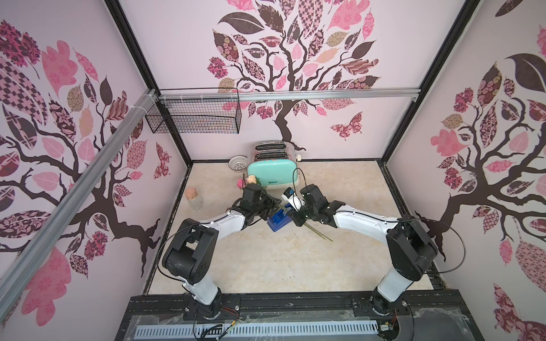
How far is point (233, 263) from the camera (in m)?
0.864
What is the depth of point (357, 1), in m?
0.709
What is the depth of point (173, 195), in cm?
112.9
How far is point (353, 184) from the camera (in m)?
1.119
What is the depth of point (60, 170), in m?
0.532
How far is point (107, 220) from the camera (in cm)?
68.2
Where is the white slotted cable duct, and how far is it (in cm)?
(360, 327), 72.0 cm
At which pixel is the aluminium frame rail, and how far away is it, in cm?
(73, 212), 53.0 cm
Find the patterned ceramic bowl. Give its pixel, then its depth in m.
(238, 163), 1.189 m
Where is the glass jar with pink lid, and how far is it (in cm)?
(195, 202), 98.4 cm
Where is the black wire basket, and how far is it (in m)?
(164, 116), 0.980 m
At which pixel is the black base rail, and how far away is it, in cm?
(437, 316), 73.7 cm
